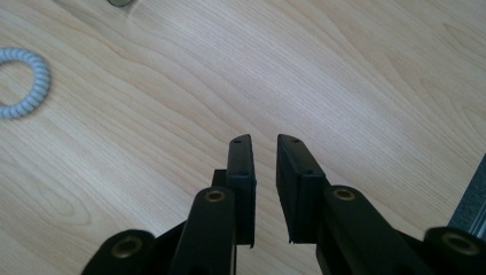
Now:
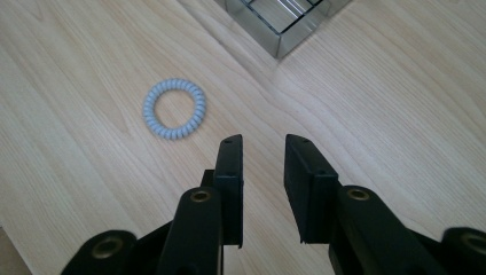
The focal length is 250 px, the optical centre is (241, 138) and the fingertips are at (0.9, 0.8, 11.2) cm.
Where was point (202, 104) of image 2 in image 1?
[43, 72]
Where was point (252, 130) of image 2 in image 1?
[109, 89]
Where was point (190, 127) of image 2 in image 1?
[33, 100]
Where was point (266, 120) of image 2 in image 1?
[122, 76]
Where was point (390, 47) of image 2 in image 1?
out of view
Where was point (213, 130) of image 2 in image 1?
[65, 98]
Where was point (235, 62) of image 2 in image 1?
[76, 20]
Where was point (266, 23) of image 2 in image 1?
out of view
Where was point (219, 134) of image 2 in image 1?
[72, 102]
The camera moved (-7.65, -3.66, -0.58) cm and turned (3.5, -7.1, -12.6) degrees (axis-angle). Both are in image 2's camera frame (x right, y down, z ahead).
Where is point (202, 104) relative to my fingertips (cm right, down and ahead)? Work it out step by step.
In image 1: (43, 72)
Lens distortion: small
Corrected for the turn = (43, 72) rotated by (-3.5, 7.1, 12.6) degrees = (107, 58)
Parallax in x = 107 - 202 = -95 px
Pixels from centre = 107 - 241 = -134 px
Depth = (focal length · move right - pixels from centre · move ahead) / parallax = (250 · (-7.65) - (-134) · (-0.58)) / (-95) = (-1912.5 - 77.72) / (-95) = -1990.22 / (-95) = 20.9 cm
Right of the camera = (x - centre x) · depth / focal length = (202 - 241) · 20.9 / 250 = -3.3 cm
Down from the camera = (y - centre y) · depth / focal length = (104 - 138) · 20.9 / 250 = -2.8 cm
Offset = (right, down, depth) - fingertips = (-3.3, -2.8, 20.9) - (0.9, 0.8, 11.2) = (-4.2, -3.6, 9.7) cm
If I closed now, would that point be between the fingertips? no
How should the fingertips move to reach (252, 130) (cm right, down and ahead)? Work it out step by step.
In image 1: (109, 89)
Lens distortion: small
Corrected for the turn = (109, 89) rotated by (-3.5, 7.1, 12.6) degrees = (159, 84)
Parallax in x = 159 - 252 = -93 px
Pixels from centre = 159 - 241 = -82 px
Depth = (focal length · move right - pixels from centre · move ahead) / parallax = (250 · (-7.65) - (-82) · (-0.58)) / (-93) = (-1912.5 - 47.56) / (-93) = -1960.06 / (-93) = 21.1 cm
Right of the camera = (x - centre x) · depth / focal length = (252 - 241) · 21.1 / 250 = 0.9 cm
Down from the camera = (y - centre y) · depth / focal length = (130 - 138) · 21.1 / 250 = -0.7 cm
Offset = (right, down, depth) - fingertips = (0.9, -0.7, 21.1) - (0.9, 0.8, 11.2) = (0.0, -1.5, 9.9) cm
If I closed now, would that point be between the fingertips? no
